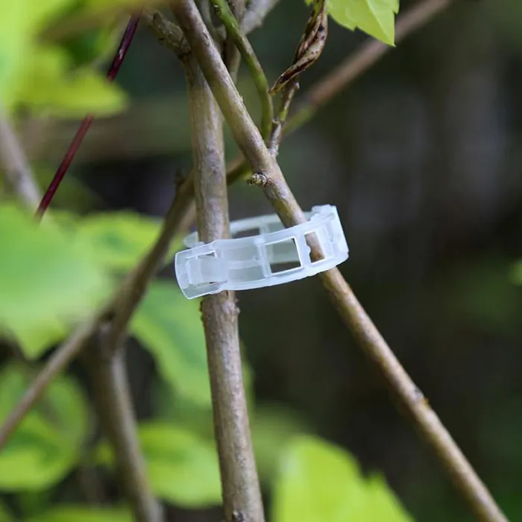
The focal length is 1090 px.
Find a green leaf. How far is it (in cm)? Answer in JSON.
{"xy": [174, 339], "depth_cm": 33.4}
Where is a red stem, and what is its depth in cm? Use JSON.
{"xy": [86, 120], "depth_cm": 24.8}
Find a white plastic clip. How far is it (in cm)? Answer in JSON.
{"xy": [261, 254], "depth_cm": 20.8}
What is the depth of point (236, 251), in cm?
20.8
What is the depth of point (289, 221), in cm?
20.5
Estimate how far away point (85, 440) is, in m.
0.353
